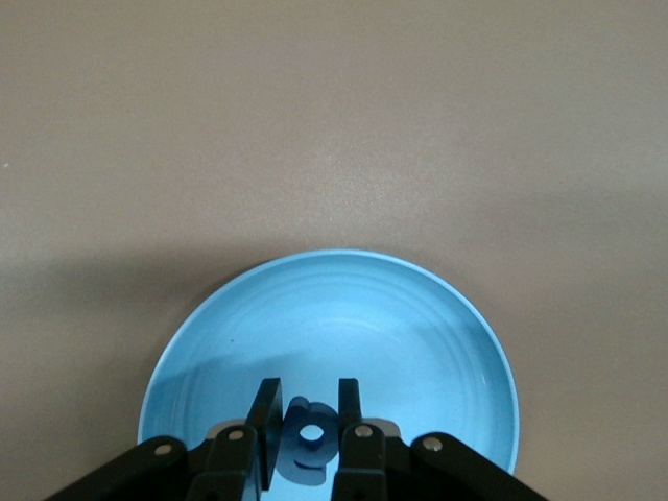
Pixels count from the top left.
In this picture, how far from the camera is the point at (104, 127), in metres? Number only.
0.209
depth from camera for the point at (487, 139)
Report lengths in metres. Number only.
0.237
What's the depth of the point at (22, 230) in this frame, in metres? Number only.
0.205
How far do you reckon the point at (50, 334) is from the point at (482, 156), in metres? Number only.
0.257
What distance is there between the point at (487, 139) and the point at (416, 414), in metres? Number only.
0.165
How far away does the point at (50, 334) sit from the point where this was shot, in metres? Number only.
0.208
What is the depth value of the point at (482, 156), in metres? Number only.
0.237
